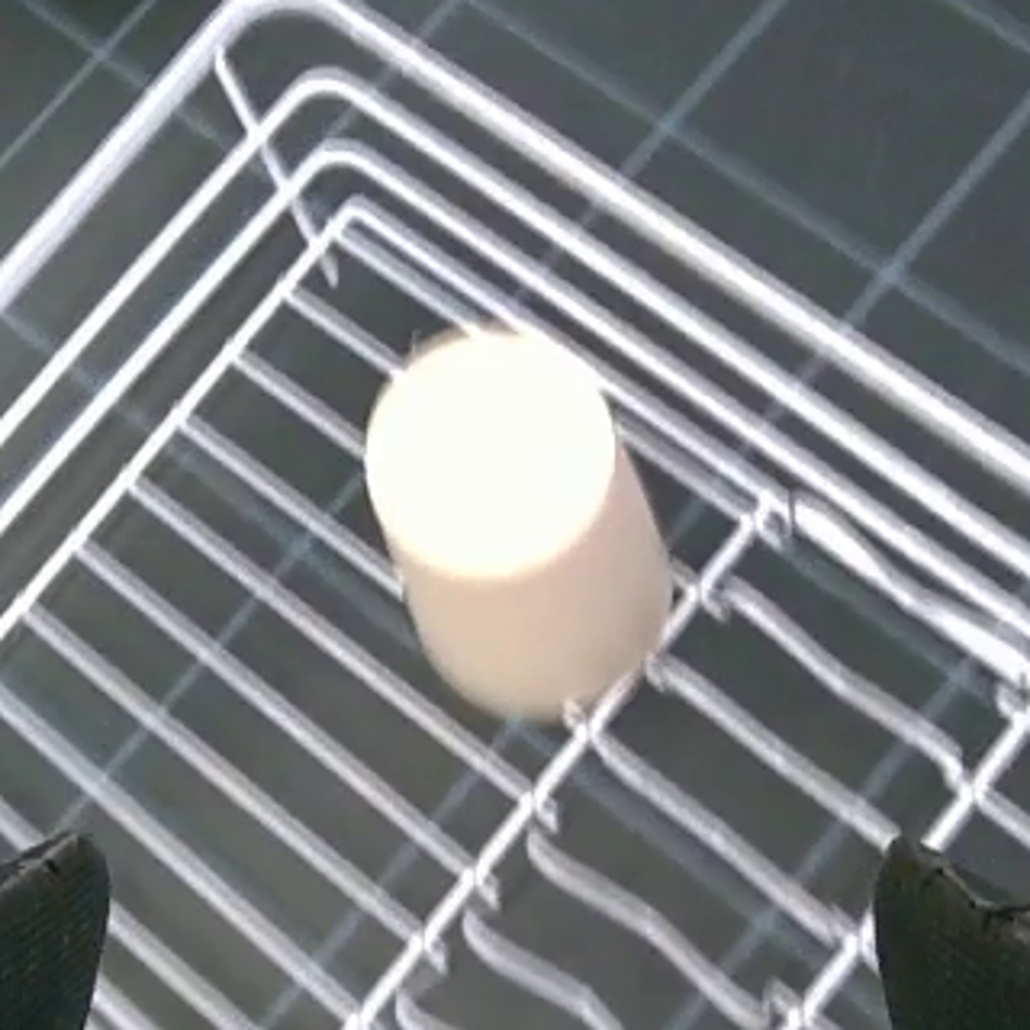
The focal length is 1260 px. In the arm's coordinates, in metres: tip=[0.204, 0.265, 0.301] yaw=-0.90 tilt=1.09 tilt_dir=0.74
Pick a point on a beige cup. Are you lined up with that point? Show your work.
Beige cup: pixel (516, 519)
Going straight down, the gripper lands at: (601, 932)
Offset right in the picture ≈ -0.012 m
Offset up in the picture ≈ 0.090 m
Picture right, in the arm's axes = (cos(yaw), sin(yaw)) = (cos(-0.90), sin(-0.90)) = (0.622, -0.783)
Picture up, in the arm's axes = (-sin(yaw), cos(yaw)) = (0.783, 0.622)
Move = offset right · picture right + offset up · picture up = -0.012 · (0.622, -0.783) + 0.090 · (0.783, 0.622) = (0.063, 0.065) m
Target = tip + move = (0.204, 0.265) + (0.063, 0.065) = (0.267, 0.330) m
Distance to move = √(0.063² + 0.065²) = 0.091 m
Lined up (within 0.02 m)? 0.091 ≥ 0.02, so no
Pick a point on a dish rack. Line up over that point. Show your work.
Dish rack: pixel (500, 1002)
Going straight down, the gripper lands at: (601, 932)
Offset right in the picture ≈ -0.034 m
Offset up in the picture ≈ -0.024 m
Picture right, in the arm's axes = (cos(yaw), sin(yaw)) = (cos(-0.90), sin(-0.90)) = (0.622, -0.783)
Picture up, in the arm's axes = (-sin(yaw), cos(yaw)) = (0.783, 0.622)
Move = offset right · picture right + offset up · picture up = -0.034 · (0.622, -0.783) + (-0.024) · (0.783, 0.622) = (-0.040, 0.012) m
Target = tip + move = (0.204, 0.265) + (-0.040, 0.012) = (0.164, 0.277) m
Distance to move = √((-0.040)² + 0.012²) = 0.042 m
Lined up already (within 0.02 m)? 0.042 ≥ 0.02, so no
